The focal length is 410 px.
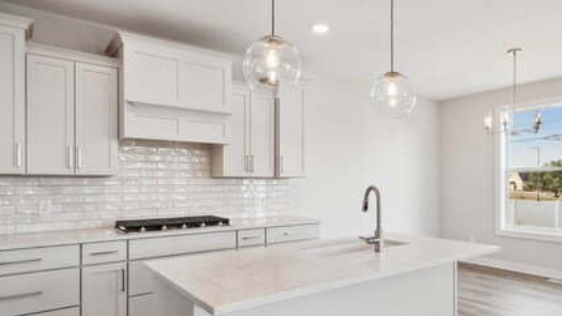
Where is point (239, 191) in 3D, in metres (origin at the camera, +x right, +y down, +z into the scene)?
(-0.43, 0.36, 4.49)

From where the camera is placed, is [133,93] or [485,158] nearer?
[133,93]

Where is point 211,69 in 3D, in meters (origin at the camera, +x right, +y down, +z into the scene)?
(-0.61, -0.78, 3.84)

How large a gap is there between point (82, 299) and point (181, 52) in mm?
2087

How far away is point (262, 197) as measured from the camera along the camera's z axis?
4.63 m

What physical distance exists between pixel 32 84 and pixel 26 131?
1.12 feet

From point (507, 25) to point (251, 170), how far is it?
8.84 ft

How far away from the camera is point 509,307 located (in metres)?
3.84

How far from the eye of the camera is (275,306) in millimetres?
1859

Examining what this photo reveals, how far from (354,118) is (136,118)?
2947 millimetres

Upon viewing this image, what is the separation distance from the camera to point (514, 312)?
3.69 meters

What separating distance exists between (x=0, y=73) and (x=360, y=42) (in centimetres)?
289

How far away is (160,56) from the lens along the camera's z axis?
3.59 metres

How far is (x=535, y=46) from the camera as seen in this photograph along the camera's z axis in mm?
3904

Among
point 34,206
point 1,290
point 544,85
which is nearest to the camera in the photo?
point 1,290

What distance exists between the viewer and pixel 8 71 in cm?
311

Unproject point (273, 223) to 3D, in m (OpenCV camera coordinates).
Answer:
(-0.06, 0.64, 3.98)

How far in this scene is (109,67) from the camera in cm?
354

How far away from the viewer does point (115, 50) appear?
366cm

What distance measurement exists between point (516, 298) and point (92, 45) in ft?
15.9

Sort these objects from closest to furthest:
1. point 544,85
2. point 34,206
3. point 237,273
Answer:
point 237,273 → point 34,206 → point 544,85

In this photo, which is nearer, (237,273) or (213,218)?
(237,273)

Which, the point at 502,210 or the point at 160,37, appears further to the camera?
the point at 502,210
